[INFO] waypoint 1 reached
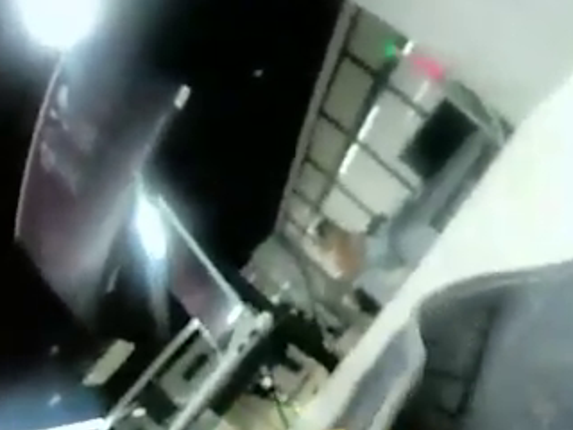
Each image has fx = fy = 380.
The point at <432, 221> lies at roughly 2.1 meters from the camera.
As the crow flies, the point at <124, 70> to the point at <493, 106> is 2.6 meters.
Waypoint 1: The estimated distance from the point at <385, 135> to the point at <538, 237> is 3.9 meters.
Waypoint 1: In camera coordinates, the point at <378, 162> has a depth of 4.2 meters.
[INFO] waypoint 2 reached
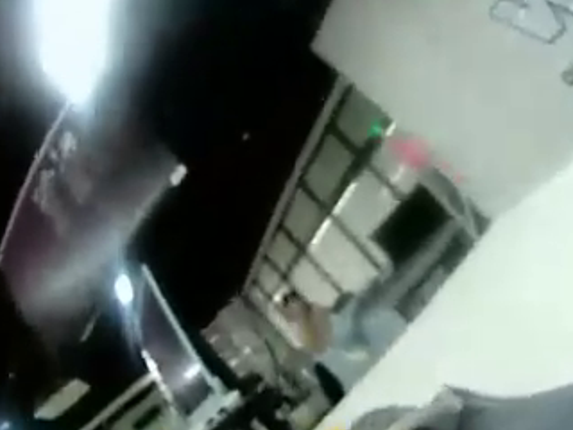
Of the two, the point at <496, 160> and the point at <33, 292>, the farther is the point at <496, 160>.
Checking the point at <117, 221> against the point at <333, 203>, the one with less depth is the point at <117, 221>.
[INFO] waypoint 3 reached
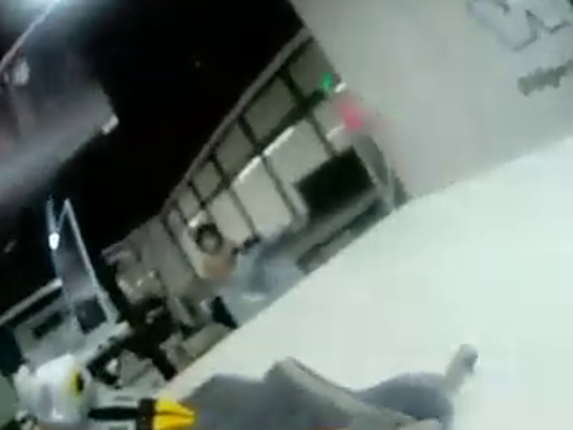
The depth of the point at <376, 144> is 2.8 meters.
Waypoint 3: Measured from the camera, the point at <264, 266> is 2.4 meters away.
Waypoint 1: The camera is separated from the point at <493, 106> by 2.4 meters.
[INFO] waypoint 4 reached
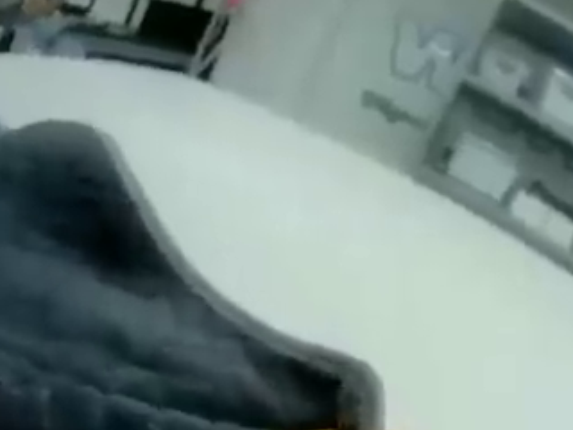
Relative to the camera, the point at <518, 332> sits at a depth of 0.3 meters.
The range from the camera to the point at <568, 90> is 1.4 meters.
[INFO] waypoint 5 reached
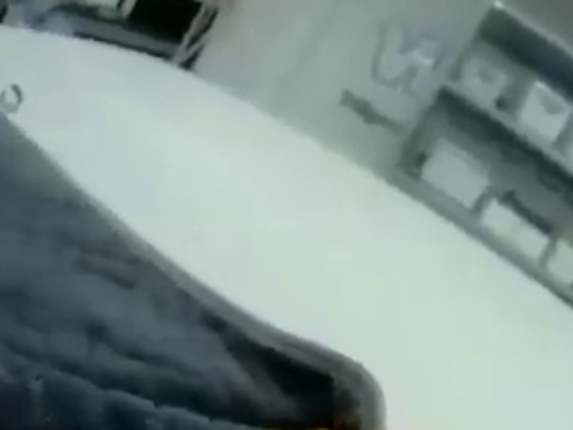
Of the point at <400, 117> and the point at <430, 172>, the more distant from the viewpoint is the point at <400, 117>.
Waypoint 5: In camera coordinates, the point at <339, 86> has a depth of 2.5 meters.
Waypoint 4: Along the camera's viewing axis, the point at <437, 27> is 2.2 meters out.
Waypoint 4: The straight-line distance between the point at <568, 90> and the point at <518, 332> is 1.8 meters.
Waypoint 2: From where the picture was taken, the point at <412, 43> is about 2.5 meters away.
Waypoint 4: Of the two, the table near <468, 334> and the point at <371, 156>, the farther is the point at <371, 156>.
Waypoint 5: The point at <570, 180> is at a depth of 2.0 meters.
